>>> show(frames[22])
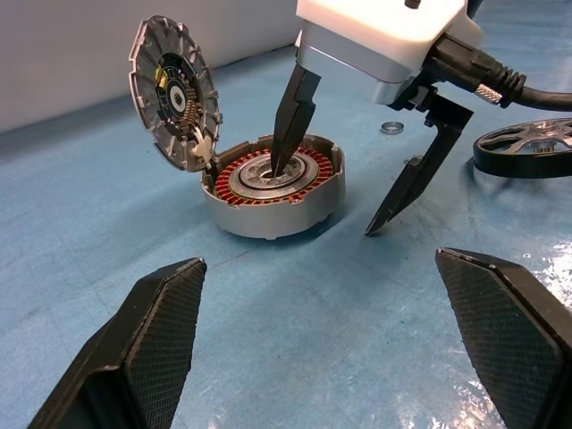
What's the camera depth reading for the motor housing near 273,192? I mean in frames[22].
Approx. 221 mm.

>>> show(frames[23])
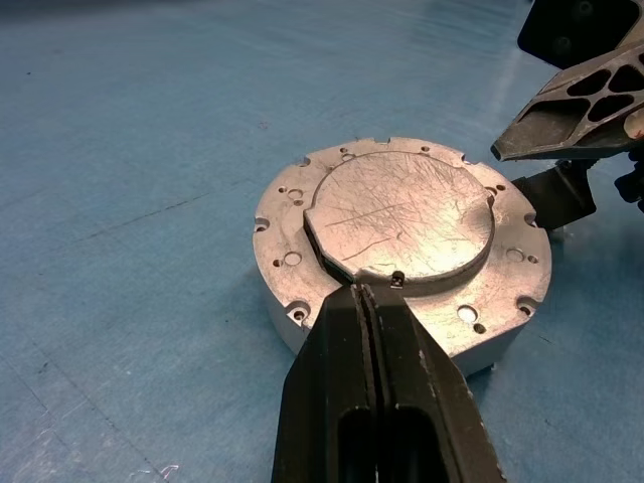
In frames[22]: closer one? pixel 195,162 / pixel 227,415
Pixel 227,415.

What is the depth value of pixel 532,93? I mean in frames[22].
Approx. 138 mm.

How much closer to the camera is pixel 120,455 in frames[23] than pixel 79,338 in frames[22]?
76 mm.

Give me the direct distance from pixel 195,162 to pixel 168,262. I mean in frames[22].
Approx. 66 mm.

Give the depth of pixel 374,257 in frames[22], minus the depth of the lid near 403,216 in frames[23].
82 mm.

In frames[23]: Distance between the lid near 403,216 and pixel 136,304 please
Approx. 97 mm.

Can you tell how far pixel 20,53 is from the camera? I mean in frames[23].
Approx. 297 mm.

